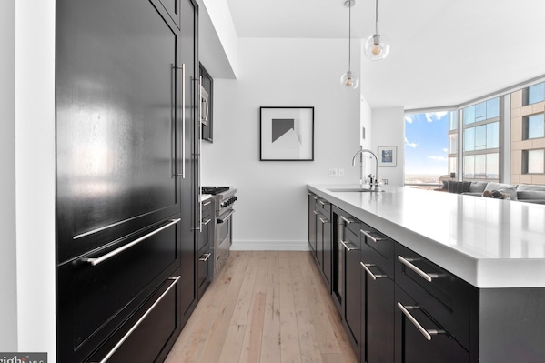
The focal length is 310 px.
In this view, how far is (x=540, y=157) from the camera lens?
5.87m

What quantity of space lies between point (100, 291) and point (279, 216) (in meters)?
3.07

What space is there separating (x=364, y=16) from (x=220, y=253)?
119 inches

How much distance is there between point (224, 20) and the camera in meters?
3.10

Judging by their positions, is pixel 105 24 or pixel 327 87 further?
pixel 327 87

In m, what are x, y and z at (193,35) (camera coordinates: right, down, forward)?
(-0.54, -0.99, 2.09)

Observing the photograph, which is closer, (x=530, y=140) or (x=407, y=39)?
(x=407, y=39)

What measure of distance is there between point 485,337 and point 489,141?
7925 millimetres

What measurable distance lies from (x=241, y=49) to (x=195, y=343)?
3412 millimetres

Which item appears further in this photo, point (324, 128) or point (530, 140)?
point (530, 140)

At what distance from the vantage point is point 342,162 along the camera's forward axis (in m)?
4.00

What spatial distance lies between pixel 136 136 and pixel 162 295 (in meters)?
0.80

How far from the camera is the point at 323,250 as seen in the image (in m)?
2.67

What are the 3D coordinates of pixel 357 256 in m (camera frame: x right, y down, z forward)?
(0.42, 0.37, 1.54)

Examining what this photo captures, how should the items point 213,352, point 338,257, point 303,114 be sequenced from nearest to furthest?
point 213,352, point 338,257, point 303,114

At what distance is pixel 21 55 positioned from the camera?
2.26ft

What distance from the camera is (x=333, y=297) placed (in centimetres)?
227

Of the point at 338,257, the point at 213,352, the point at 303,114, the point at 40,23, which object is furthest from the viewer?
the point at 303,114

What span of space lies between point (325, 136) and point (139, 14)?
9.74 ft

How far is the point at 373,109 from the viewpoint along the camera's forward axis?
8.72m

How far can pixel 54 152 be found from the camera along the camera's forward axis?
2.63ft

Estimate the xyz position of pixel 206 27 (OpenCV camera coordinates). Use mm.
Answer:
(-561, -1320, 2651)

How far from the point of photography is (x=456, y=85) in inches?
249
